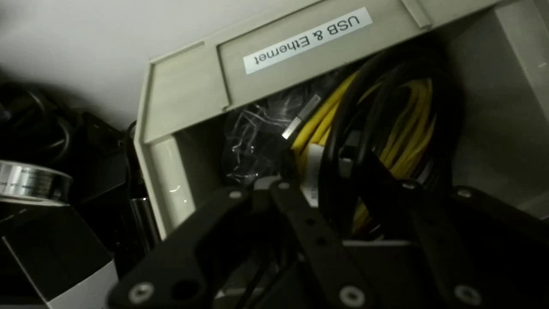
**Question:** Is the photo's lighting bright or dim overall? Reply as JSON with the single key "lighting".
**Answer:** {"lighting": "dim"}

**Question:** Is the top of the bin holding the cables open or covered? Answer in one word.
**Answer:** Open

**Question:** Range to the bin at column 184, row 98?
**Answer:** The bin at column 184, row 98 appears at a camera distance of 19.2 centimeters.

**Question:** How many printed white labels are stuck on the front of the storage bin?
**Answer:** Just one

